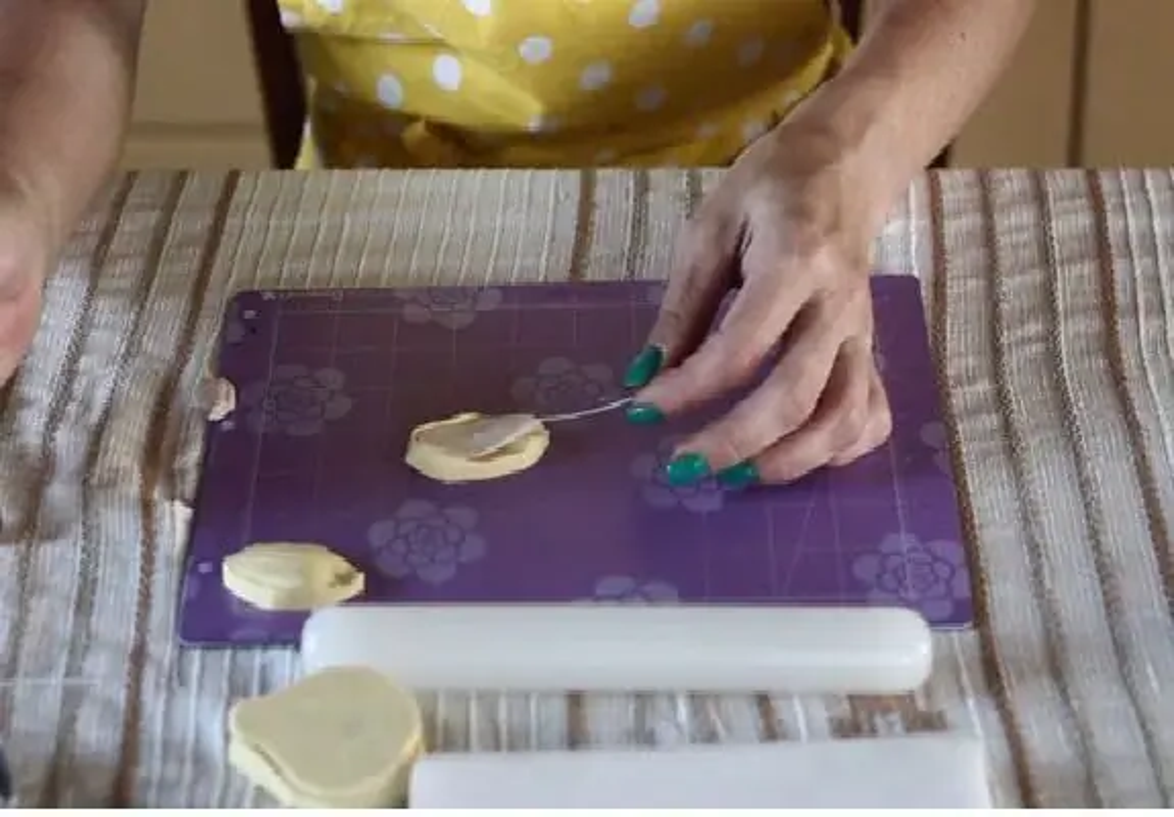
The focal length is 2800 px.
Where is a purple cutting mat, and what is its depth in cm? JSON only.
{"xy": [572, 497], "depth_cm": 111.3}
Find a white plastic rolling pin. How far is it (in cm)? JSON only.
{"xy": [627, 648], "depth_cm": 103.3}
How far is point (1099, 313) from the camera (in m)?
1.23
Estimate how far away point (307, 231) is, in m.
1.29
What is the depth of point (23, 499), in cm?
113.6
